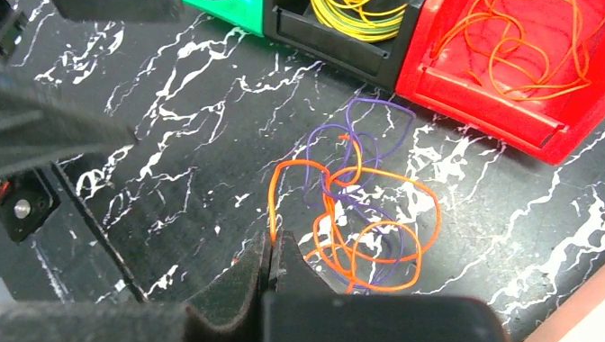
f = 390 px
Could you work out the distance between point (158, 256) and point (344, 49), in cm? 24.6 cm
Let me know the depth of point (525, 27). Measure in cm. 30.2 cm
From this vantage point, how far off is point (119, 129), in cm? 16.4 cm
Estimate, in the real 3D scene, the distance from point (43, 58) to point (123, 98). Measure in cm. 12.9 cm
